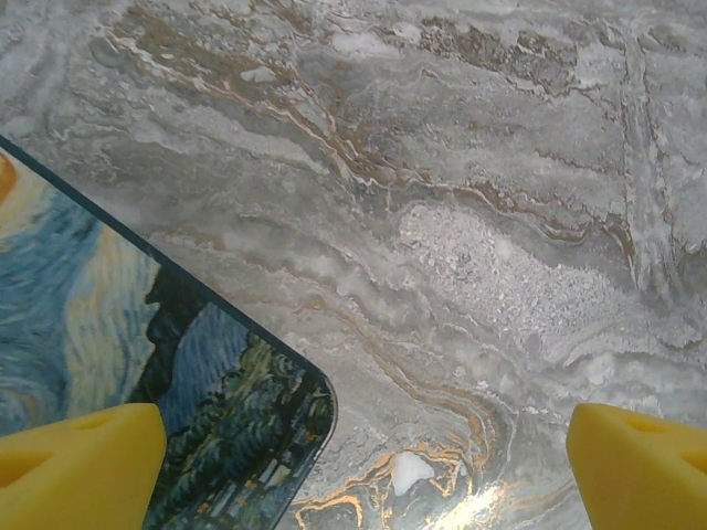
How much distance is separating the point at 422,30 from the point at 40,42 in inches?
7.50

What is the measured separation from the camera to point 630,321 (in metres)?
0.27

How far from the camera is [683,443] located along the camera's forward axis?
71mm

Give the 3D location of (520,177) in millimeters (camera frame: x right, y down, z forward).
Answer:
(101, -52, 257)

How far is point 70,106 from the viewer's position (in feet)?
0.59

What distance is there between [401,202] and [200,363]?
14.4 centimetres

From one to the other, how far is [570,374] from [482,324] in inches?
2.57

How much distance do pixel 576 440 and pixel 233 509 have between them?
0.08m

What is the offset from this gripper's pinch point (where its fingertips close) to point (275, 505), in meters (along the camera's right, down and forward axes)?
(-0.022, 0.028, 0.019)

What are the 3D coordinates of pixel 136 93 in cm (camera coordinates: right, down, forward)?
(-9.5, -7.6, 18.9)

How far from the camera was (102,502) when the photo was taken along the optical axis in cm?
7.4

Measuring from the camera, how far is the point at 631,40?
31.4 centimetres

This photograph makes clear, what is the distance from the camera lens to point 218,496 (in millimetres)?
108

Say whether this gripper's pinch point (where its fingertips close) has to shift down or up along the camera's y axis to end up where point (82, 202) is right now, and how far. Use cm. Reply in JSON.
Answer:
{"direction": "up", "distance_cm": 5.0}

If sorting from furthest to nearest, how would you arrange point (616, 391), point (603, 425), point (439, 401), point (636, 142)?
1. point (636, 142)
2. point (616, 391)
3. point (439, 401)
4. point (603, 425)

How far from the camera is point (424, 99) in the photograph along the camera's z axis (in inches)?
9.54

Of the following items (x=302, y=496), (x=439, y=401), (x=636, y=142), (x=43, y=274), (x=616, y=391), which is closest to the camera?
(x=43, y=274)

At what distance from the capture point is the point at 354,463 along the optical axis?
19.6cm

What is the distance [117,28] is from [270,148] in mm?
84

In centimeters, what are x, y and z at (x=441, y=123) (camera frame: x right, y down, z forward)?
(5.1, -8.0, 24.4)

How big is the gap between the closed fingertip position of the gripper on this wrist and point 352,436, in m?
0.11

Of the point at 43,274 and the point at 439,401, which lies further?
the point at 439,401

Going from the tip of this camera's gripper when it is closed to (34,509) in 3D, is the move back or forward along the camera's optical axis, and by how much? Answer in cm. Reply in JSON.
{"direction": "back", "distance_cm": 3.3}

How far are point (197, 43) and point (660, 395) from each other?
330 millimetres

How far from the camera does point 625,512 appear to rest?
0.07 m

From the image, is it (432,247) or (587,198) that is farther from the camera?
(587,198)

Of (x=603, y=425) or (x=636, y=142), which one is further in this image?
(x=636, y=142)
